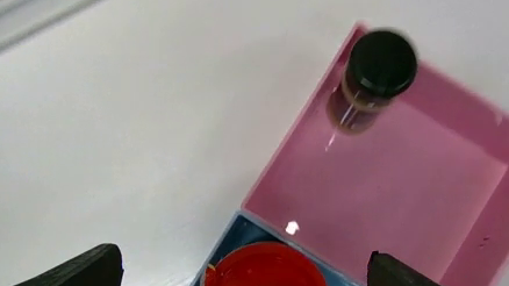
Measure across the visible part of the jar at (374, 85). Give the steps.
Real size: about 3.3 cm
Endpoints: (349, 60), (389, 100)
Size in pixels = sqrt((389 - 349)^2 + (100 - 60)^2) = 57 px
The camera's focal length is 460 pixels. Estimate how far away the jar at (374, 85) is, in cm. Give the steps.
Depth = focal length * real size / size in pixels = 460 * 3.3 / 57 = 26.6 cm
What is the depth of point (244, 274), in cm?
22.7
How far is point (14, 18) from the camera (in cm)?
38.3
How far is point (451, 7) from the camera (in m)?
0.38
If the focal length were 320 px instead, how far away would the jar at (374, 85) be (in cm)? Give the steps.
Depth = focal length * real size / size in pixels = 320 * 3.3 / 57 = 18.5 cm
